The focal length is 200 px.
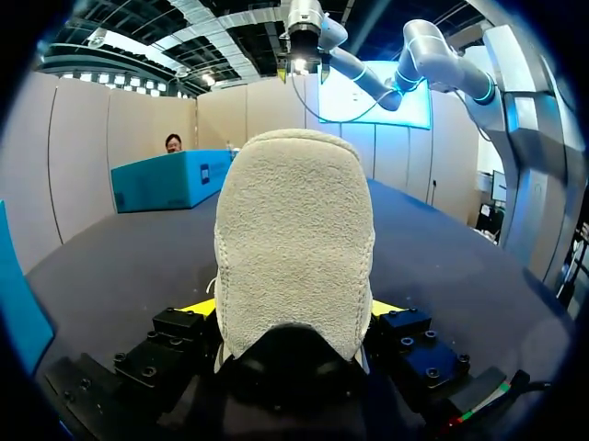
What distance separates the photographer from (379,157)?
1989 millimetres

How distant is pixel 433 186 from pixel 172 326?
8.891 feet

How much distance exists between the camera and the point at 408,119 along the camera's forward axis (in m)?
1.262

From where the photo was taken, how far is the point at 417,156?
1.931 meters

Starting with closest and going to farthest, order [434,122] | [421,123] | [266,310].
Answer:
[266,310], [421,123], [434,122]

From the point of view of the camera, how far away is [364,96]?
4.475ft

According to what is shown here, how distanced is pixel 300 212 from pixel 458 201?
2948mm

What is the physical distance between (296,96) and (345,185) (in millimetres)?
2431

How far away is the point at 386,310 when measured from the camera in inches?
3.11

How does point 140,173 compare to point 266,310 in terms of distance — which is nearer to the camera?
point 266,310

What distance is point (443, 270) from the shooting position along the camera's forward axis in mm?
180

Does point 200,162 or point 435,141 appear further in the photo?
point 435,141

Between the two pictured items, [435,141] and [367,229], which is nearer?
[367,229]

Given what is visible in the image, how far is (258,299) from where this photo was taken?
6.1 cm

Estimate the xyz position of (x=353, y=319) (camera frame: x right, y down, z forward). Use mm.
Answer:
(22, 34, 61)

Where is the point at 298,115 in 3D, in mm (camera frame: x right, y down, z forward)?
(72, -1300, 2041)

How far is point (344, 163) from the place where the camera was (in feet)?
0.209

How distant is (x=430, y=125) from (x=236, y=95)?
2.285m

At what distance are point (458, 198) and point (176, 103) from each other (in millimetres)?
4095

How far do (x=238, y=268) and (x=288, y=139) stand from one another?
4.8 cm

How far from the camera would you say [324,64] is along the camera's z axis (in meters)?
0.361

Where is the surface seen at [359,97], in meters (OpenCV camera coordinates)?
(0.597, -1.139, 1.394)

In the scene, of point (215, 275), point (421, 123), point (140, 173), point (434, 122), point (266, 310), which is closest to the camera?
point (266, 310)
